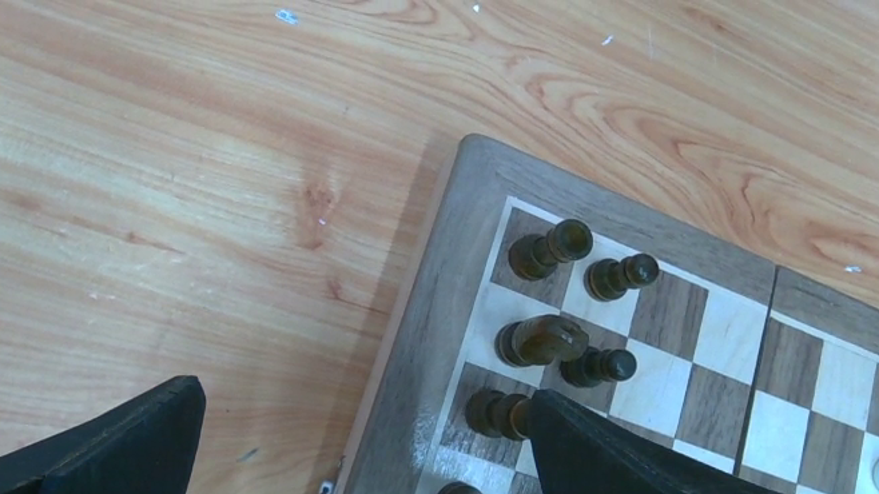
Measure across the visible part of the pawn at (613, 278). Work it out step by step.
Real size ≈ 2.6 cm
Edge pixels: (586, 283), (659, 272)
Apparent size = √((659 - 586)² + (283 - 272)²) = 74 px
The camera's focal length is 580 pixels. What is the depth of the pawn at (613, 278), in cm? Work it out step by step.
Depth = focal length · real size / apparent size = 580 · 2.6 / 74 = 20.4 cm
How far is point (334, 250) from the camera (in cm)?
22.2
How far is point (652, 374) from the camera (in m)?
0.22
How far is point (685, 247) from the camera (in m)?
0.23
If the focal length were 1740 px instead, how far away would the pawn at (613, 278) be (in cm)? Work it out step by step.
Depth = focal length · real size / apparent size = 1740 · 2.6 / 74 = 61.1 cm
